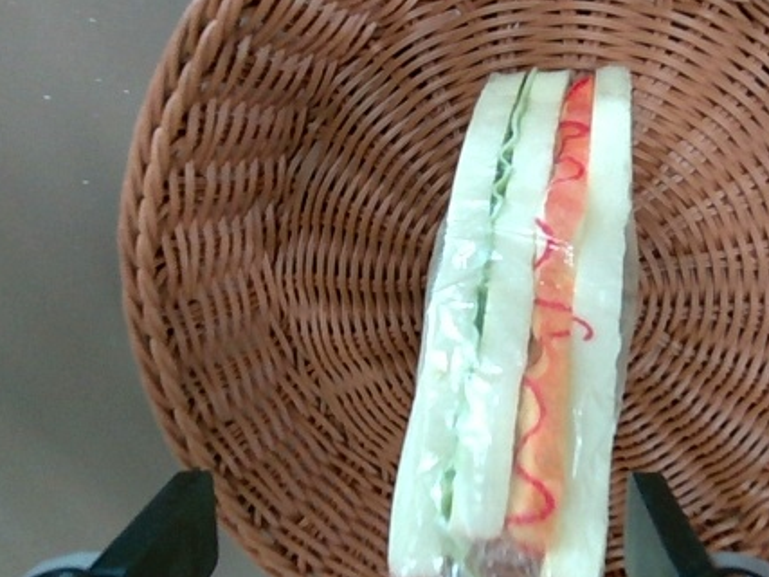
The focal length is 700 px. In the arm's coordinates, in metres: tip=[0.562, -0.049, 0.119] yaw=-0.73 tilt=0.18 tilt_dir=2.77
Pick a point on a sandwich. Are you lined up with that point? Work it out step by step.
Sandwich: pixel (517, 356)
Spot straight below the gripper: (426, 482)
Gap right in the picture ≈ 0.019 m
Gap up in the picture ≈ 0.025 m
Picture right, in the arm's axes = (cos(yaw), sin(yaw)) = (cos(-0.73), sin(-0.73)) = (0.745, -0.667)
Picture up, in the arm's axes = (-sin(yaw), cos(yaw)) = (0.667, 0.745)
Move = gap right × picture right + gap up × picture up = 0.019 × (0.745, -0.667) + 0.025 × (0.667, 0.745) = (0.031, 0.006) m
Target = tip + move = (0.562, -0.049) + (0.031, 0.006) = (0.593, -0.043) m
Length of the move = √(0.031² + 0.006²) = 0.032 m
Lined up (within 0.02 m)? 0.032 ≥ 0.02, so no
